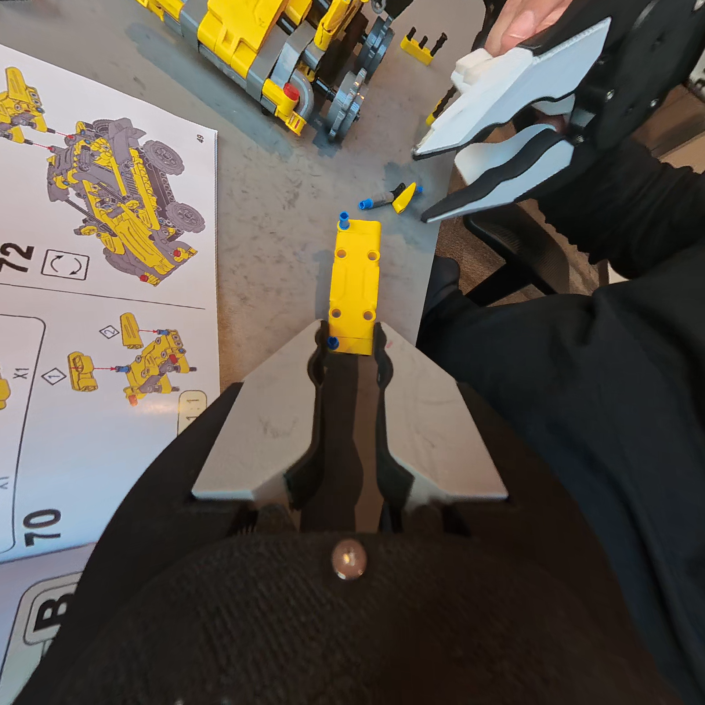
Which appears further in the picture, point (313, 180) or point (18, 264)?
point (313, 180)

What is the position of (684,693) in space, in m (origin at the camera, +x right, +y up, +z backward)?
(0.152, -0.156, -0.135)

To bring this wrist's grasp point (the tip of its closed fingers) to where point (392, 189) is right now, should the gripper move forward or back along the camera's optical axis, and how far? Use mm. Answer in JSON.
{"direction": "forward", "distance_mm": 72}

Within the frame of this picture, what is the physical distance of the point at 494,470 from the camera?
0.068 metres

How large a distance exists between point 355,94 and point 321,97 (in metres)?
0.051

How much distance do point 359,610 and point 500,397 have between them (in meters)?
0.213

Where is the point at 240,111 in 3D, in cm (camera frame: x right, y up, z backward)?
(-6.3, 13.5, -16.6)

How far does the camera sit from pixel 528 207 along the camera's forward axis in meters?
2.077

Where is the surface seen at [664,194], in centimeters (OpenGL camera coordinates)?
(33.3, 16.9, -31.6)

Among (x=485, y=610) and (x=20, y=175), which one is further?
(x=20, y=175)

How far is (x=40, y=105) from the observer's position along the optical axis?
0.115 meters

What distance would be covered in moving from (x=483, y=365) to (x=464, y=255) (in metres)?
1.447

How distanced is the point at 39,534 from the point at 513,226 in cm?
48.7

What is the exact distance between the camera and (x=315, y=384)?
104 millimetres

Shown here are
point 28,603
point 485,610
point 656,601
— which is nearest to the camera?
point 485,610

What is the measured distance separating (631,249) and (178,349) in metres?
0.474

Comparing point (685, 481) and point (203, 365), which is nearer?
point (203, 365)

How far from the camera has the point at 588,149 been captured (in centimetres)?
19.4

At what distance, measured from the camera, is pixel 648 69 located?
0.162m

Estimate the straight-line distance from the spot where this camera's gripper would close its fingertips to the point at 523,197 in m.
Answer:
0.162

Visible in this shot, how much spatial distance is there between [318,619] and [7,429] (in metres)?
0.099

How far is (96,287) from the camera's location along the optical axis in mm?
107

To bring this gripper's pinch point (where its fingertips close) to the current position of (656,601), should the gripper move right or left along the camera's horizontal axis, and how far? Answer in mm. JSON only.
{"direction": "right", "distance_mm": 152}

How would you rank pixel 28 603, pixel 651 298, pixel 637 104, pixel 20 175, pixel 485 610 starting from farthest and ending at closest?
1. pixel 651 298
2. pixel 637 104
3. pixel 20 175
4. pixel 28 603
5. pixel 485 610

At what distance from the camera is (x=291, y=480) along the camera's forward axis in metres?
0.068

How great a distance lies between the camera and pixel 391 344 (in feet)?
0.371

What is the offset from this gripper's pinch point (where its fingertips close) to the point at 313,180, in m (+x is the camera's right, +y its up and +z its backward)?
(-0.024, 0.092, -0.032)
